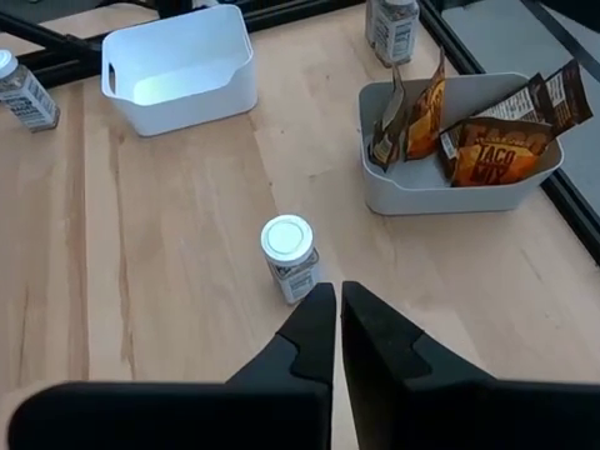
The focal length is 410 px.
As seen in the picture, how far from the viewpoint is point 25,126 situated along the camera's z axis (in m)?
0.598

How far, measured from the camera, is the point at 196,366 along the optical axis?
40.2 centimetres

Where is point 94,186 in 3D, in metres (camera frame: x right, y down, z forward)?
(-0.271, -0.050, 0.529)

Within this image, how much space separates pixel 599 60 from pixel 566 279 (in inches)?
70.15

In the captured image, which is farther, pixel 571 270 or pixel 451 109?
pixel 451 109

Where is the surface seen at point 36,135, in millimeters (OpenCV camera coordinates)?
(-387, -131, 587)

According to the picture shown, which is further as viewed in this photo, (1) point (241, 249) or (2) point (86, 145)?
(2) point (86, 145)

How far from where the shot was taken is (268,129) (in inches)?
21.66

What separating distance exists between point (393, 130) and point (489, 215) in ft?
0.477

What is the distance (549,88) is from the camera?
416mm

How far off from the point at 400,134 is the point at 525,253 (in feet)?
0.604

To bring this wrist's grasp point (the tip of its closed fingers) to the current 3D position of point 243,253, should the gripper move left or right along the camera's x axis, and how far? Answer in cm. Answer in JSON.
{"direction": "left", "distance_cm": 7.5}

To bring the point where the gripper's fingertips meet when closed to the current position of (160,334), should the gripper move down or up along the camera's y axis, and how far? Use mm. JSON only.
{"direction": "down", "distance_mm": 96}

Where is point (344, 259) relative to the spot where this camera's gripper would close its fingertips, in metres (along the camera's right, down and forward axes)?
(0.039, 0.019, 0.336)

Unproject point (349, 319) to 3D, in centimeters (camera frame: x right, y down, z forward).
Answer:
(1.1, 2.0, 8.7)

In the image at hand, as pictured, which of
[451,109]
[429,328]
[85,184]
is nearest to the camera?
[429,328]

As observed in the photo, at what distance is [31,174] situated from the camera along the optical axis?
21.67 inches

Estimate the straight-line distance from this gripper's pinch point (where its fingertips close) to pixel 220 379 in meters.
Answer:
0.326

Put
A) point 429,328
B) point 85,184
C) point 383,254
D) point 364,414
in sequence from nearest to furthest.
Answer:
point 364,414, point 429,328, point 383,254, point 85,184

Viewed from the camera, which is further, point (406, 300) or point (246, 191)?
point (246, 191)

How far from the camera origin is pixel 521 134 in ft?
1.237

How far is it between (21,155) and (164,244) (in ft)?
0.926

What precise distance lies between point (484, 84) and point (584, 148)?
132.6 cm

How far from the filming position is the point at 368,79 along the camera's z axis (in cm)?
57.9

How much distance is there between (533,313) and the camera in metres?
0.398

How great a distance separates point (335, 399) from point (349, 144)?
307mm

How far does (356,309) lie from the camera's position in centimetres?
8.5
